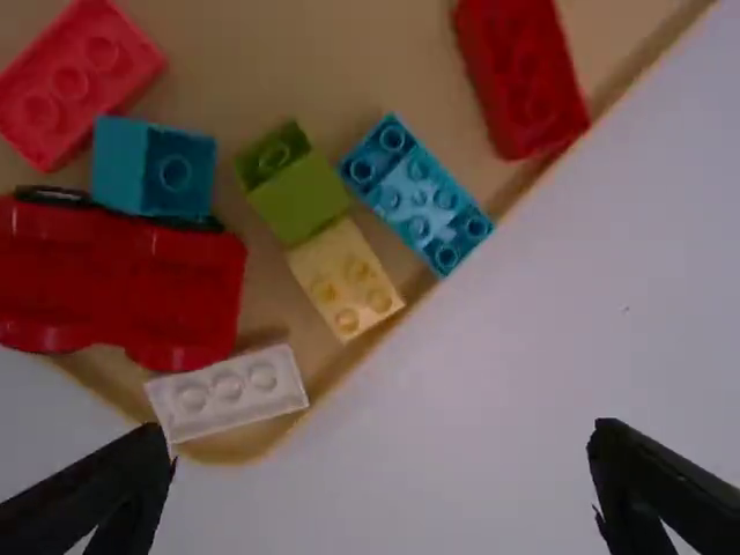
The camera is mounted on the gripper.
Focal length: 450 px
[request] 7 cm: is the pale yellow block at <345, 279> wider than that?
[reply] No.
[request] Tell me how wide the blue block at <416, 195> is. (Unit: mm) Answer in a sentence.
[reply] The real-world width of the blue block at <416, 195> is close to 32 mm.
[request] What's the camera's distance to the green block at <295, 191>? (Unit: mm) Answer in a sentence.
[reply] Measured from the camera, the green block at <295, 191> is 167 mm away.
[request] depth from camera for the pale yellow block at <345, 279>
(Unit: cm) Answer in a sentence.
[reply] Looking through the camera, the pale yellow block at <345, 279> is about 18.5 cm away.
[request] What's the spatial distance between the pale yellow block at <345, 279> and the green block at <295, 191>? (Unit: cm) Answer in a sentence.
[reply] The straight-line distance between the pale yellow block at <345, 279> and the green block at <295, 191> is 4.1 cm.
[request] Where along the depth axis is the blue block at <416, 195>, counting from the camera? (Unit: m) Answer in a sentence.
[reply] The blue block at <416, 195> has a depth from the camera of 0.178 m.
